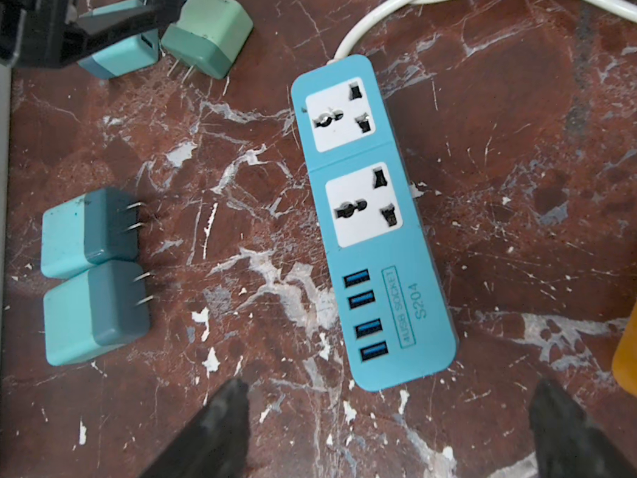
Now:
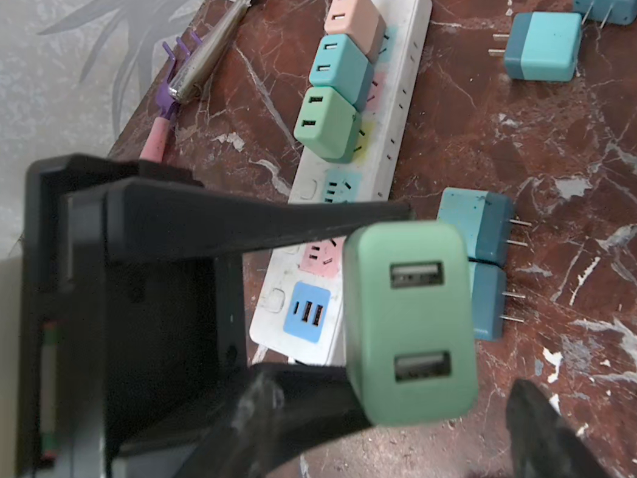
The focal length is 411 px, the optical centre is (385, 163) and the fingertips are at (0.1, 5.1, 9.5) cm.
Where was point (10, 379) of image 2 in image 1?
out of view
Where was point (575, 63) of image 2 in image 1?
[157, 45]
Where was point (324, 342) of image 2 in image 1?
out of view
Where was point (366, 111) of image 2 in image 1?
out of view
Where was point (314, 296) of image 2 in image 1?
out of view
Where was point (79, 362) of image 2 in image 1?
out of view
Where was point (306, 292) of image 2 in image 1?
out of view
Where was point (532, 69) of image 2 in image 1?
[109, 62]
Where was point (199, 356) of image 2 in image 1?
out of view
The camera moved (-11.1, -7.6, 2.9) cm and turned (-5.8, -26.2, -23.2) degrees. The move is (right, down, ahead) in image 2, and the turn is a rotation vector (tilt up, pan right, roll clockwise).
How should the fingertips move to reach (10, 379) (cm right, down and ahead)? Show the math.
Same point in image 1: out of view, so can't triangulate
Depth: about 10.1 cm
Right of the camera: about -9.3 cm
Down from the camera: about 4.9 cm
From the fingertips = (right, down, depth) - fingertips = (-9.3, 4.9, 10.1) - (0.1, 5.1, 9.5) = (-9.4, -0.2, 0.6) cm
Between the fingers? no
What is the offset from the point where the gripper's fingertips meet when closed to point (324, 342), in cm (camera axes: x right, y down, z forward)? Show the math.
Same point in image 1: out of view, so can't triangulate
Depth: about 28.4 cm
Right of the camera: about -4.2 cm
Down from the camera: about 11.5 cm
From the fingertips = (right, down, depth) - fingertips = (-4.2, 11.5, 28.4) - (0.1, 5.1, 9.5) = (-4.3, 6.4, 18.9) cm
Between the fingers? no
